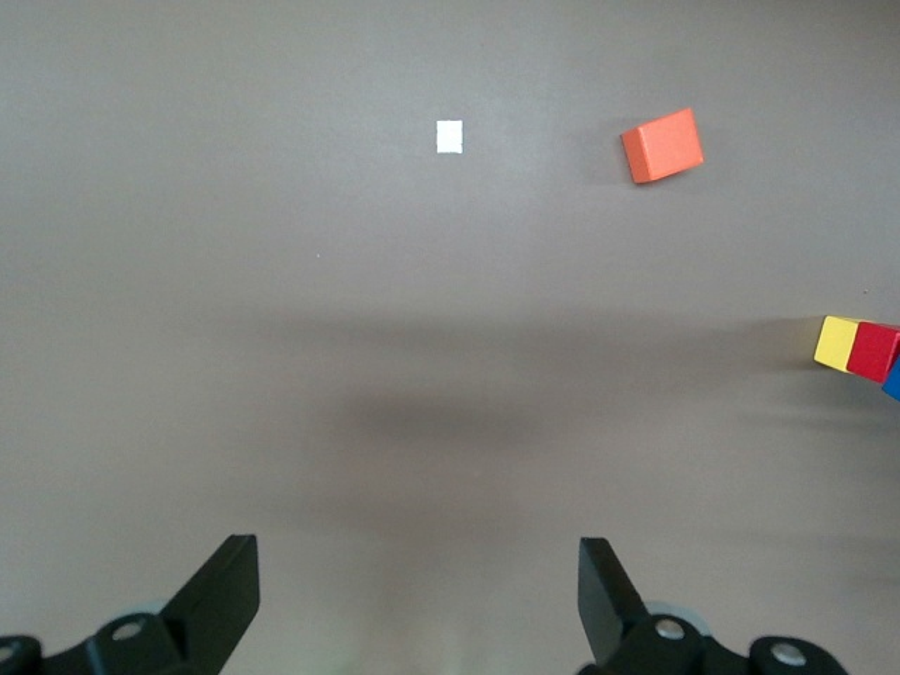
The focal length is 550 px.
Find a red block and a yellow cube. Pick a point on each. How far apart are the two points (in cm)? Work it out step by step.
Red block: pixel (876, 345), depth ~ 49.2 cm
Yellow cube: pixel (838, 331), depth ~ 53.8 cm
Gap across the image ~ 1.4 cm
Depth gap = 53.8 - 49.2 = 4.6 cm
Distance = sqrt(gap across the image**2 + depth gap**2) = sqrt(1.4**2 + 4.6**2) = 4.8 cm
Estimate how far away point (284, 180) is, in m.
0.519
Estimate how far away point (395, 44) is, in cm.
49.3
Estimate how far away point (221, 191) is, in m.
0.521
